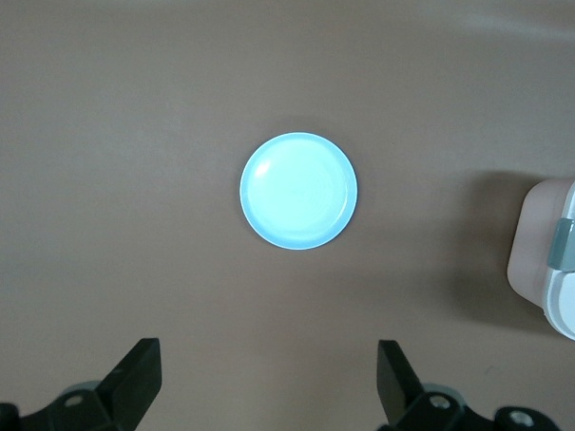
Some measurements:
Guess how far pixel (160,64) is from the lens.
Answer:
0.594 meters
Please give distance of pixel (13,23) from pixel (160,64).
Answer:
0.239 meters
How far does pixel (279,115) sit from pixel (167,100)?
Answer:
0.183 meters
